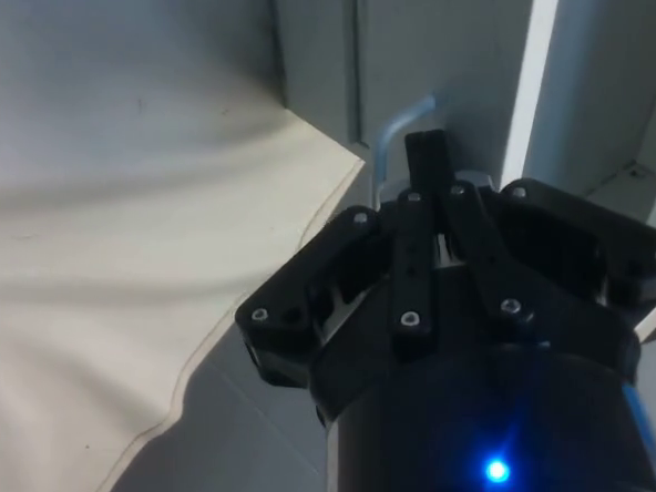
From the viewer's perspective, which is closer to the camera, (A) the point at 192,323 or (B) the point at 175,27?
(B) the point at 175,27

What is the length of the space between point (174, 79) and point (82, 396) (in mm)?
303

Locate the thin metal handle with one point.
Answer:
[389,136]

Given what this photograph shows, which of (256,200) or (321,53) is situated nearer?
(321,53)

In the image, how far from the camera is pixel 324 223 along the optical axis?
2.404ft

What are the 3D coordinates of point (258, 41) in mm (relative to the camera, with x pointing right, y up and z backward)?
(-55, 162, -540)

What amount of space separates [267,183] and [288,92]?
0.312 ft

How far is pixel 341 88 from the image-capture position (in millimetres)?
501

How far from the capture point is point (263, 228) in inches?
26.17

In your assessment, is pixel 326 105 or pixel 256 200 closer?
pixel 326 105

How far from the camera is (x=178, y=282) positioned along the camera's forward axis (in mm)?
624

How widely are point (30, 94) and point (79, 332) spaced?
218 mm

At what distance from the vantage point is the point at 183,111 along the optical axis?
52.5cm

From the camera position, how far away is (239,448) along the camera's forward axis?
1.310 meters

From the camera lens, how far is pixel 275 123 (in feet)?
1.968

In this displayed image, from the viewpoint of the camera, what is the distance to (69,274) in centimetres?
53.4

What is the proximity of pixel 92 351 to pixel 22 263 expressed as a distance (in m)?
0.125

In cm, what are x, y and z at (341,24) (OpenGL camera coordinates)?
(0.9, 14.8, -45.6)
